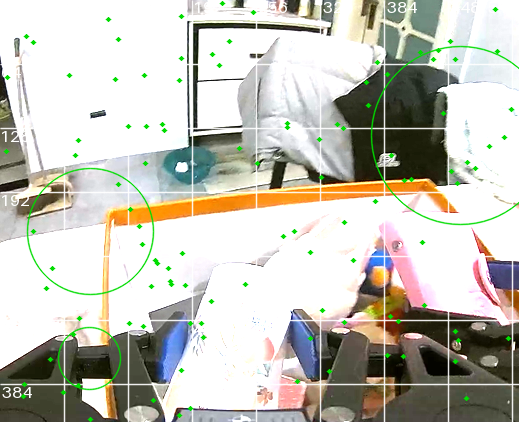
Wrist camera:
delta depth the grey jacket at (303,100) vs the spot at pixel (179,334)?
about 0.633m

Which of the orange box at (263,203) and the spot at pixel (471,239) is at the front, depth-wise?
the spot at pixel (471,239)

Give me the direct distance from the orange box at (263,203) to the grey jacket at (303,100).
about 0.570m

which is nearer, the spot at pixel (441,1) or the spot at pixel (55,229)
the spot at pixel (441,1)

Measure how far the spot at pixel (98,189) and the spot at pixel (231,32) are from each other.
about 1.027m

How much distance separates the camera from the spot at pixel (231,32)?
about 1.491m

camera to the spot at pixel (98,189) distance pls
about 1.535m

